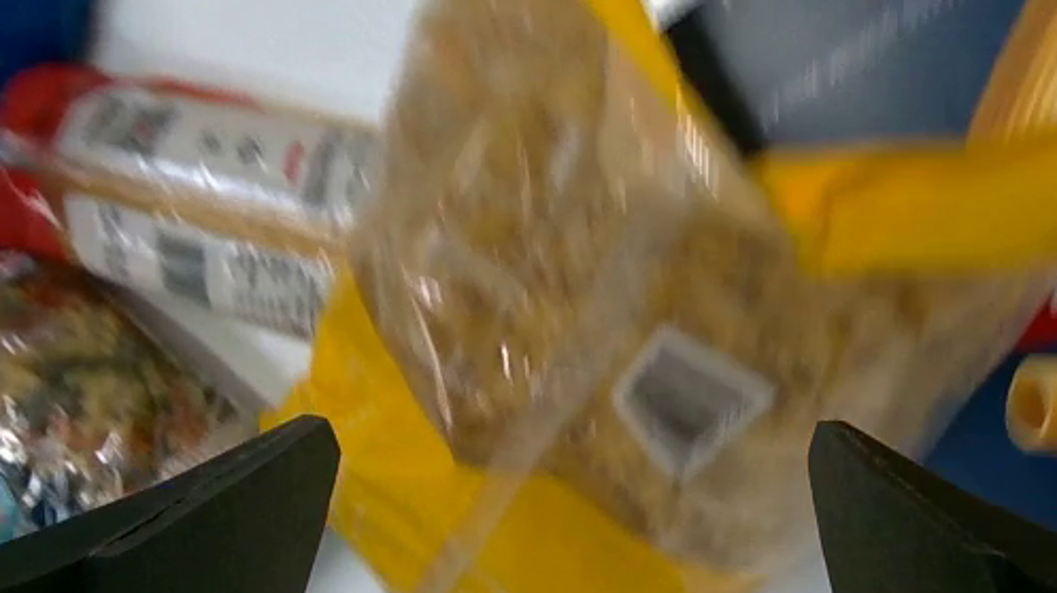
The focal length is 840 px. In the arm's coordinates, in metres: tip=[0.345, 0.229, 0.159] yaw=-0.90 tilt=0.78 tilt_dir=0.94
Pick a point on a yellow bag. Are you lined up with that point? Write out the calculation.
Yellow bag: at (590, 341)
Spot straight below the gripper: (618, 396)
Gap right in the image: about -0.006 m
Gap up in the image: about 0.012 m
Image right, in the arm's axes = (cos(yaw), sin(yaw)) = (cos(-0.90), sin(-0.90)) = (0.622, -0.783)
Image up, in the arm's axes = (-sin(yaw), cos(yaw)) = (0.783, 0.622)
Move = gap right * image right + gap up * image up = -0.006 * (0.622, -0.783) + 0.012 * (0.783, 0.622) = (0.006, 0.012) m
Goal = tip + move = (0.345, 0.229) + (0.006, 0.012) = (0.351, 0.241) m
Length of the move = sqrt(0.006^2 + 0.012^2) = 0.013 m
Lined up (within 0.02 m)? 0.013 < 0.02, so yes
